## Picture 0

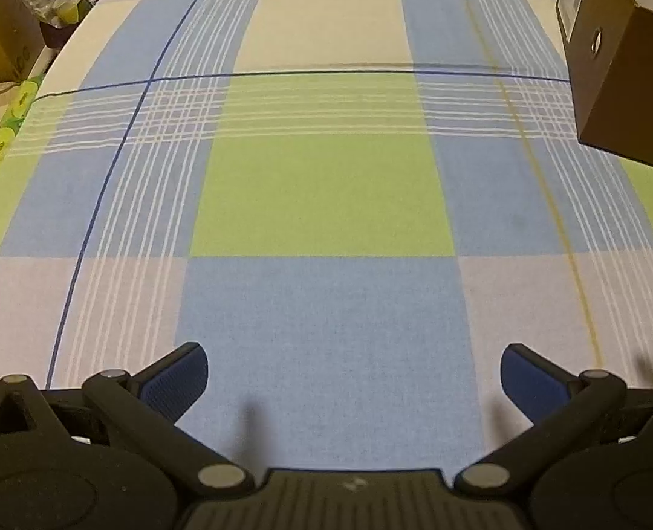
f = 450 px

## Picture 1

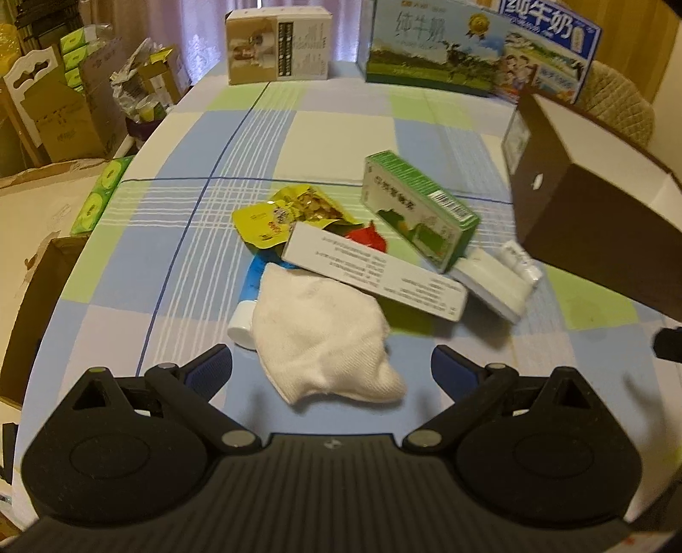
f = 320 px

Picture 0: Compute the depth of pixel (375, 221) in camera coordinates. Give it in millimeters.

The z-distance from the camera to pixel (375, 221) is 253 mm.

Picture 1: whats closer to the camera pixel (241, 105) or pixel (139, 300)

Checking pixel (241, 105) against pixel (139, 300), the one with less depth is pixel (139, 300).

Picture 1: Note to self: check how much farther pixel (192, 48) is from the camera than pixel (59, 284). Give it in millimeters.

Taking pixel (59, 284) as the reference, pixel (192, 48) is farther away by 690 mm.

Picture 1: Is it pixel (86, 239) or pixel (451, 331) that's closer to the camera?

For pixel (86, 239) versus pixel (451, 331), closer to the camera is pixel (451, 331).

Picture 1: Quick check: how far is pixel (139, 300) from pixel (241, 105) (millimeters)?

The segment joining pixel (139, 300) and pixel (241, 105) has a length of 349 mm.

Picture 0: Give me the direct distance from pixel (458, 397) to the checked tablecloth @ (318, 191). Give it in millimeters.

Taking depth into account, pixel (458, 397) and the checked tablecloth @ (318, 191) are 142 mm apart.

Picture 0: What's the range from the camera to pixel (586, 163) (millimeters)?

The distance between the lens and pixel (586, 163) is 274 mm.

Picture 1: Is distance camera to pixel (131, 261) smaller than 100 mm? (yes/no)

no

